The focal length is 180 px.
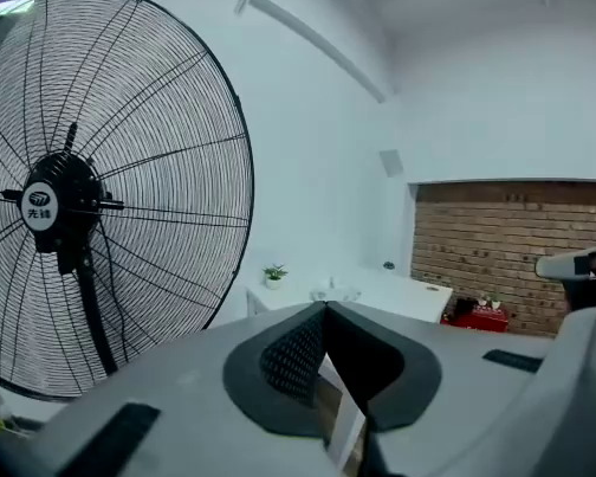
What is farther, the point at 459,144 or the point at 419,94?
the point at 419,94

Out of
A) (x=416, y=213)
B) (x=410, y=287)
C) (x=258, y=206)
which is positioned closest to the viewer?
(x=258, y=206)

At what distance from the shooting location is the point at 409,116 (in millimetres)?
1043

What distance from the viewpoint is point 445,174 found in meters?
0.920

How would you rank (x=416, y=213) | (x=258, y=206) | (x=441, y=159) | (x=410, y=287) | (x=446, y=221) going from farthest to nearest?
(x=416, y=213) → (x=446, y=221) → (x=441, y=159) → (x=410, y=287) → (x=258, y=206)

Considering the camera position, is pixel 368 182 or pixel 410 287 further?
pixel 368 182

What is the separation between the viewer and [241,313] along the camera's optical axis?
2.307 ft

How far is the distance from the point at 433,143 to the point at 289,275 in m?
1.309

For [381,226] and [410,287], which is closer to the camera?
[410,287]

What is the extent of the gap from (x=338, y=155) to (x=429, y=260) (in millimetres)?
1076

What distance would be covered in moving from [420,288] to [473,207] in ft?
2.596

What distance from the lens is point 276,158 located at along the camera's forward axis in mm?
704

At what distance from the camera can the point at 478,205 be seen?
86.3cm

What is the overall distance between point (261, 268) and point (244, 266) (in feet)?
0.251

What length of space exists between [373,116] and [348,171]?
56.6cm

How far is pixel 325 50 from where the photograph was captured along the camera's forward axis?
70.0 centimetres

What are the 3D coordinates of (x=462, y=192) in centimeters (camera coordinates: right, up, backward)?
(118.7, 30.7, -94.4)

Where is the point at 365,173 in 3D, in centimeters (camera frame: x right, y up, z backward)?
(44.9, 43.1, -107.7)

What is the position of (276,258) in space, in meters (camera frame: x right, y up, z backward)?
(-0.094, -0.087, -0.772)

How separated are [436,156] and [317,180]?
3.017 ft

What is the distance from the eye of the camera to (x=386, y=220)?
1.275 m

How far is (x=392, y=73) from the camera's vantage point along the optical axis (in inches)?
41.46

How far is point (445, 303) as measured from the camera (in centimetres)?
57.4
